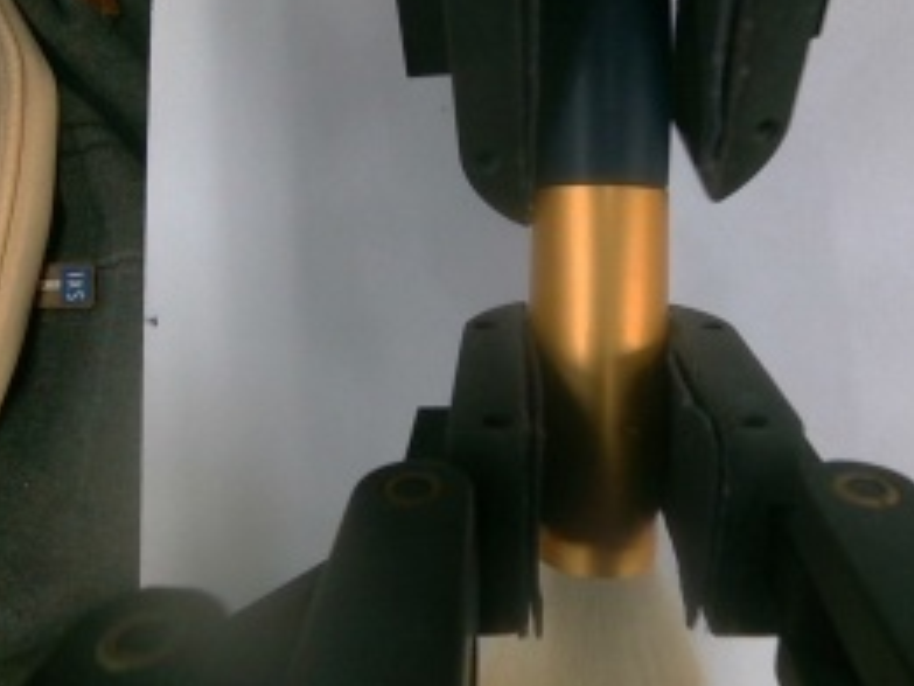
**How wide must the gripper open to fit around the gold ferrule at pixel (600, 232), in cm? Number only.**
1.3

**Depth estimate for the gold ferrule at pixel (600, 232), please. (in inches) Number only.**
3.1

